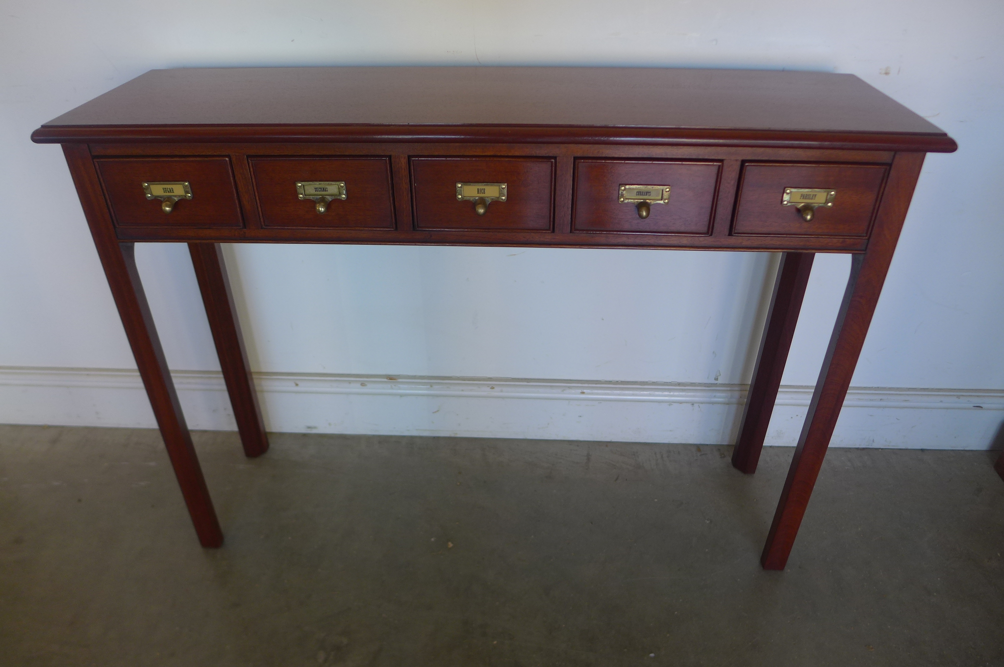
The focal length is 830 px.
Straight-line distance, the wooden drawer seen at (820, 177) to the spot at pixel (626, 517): 0.76 m.
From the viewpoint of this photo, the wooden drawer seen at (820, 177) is 1.11 m away.
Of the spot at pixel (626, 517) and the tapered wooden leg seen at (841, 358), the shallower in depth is the tapered wooden leg seen at (841, 358).
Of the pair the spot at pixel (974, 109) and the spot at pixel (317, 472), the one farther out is the spot at pixel (317, 472).
